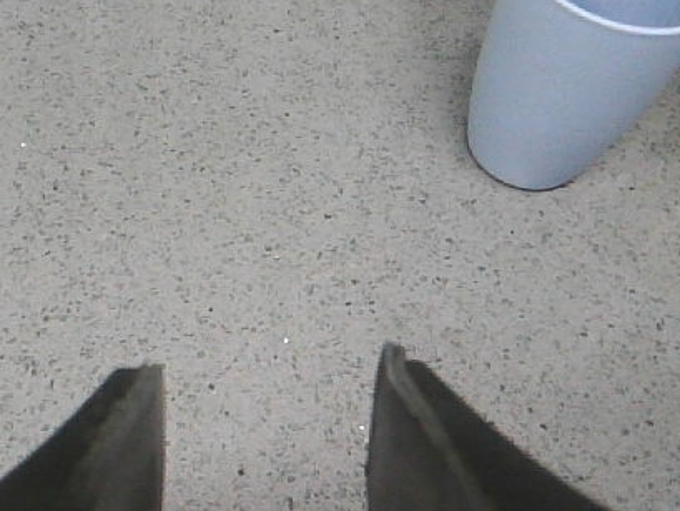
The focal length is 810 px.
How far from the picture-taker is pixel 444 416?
0.327 ft

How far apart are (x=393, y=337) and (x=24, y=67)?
0.697 ft

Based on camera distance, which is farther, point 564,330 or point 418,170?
point 418,170

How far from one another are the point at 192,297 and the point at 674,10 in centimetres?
21.9

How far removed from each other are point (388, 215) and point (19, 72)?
184 millimetres

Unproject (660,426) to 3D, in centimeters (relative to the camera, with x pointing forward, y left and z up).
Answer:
(32.5, -12.0, -6.4)

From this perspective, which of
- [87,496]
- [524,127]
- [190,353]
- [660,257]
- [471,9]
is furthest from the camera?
[471,9]

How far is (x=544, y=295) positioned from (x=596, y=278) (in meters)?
0.03

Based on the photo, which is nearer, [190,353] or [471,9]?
[190,353]

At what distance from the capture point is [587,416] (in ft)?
1.06

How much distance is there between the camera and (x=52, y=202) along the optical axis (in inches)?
13.10

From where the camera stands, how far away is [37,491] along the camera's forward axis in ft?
0.26

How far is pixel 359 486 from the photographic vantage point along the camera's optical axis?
11.43 inches

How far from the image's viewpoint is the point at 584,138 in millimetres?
339

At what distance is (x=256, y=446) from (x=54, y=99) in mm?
187

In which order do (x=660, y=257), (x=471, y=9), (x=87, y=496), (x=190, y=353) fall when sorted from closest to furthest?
(x=87, y=496)
(x=190, y=353)
(x=660, y=257)
(x=471, y=9)

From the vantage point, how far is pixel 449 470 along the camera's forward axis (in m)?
0.09

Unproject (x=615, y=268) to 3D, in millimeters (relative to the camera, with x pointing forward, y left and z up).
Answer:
(364, -118, -5)

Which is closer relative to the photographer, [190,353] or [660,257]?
[190,353]

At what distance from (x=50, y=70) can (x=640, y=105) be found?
257 mm

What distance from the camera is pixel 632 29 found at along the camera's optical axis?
28.4cm

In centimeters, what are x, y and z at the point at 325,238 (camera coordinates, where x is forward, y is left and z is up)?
(34.7, 0.6, 0.7)

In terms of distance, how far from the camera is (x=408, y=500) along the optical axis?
10.0cm
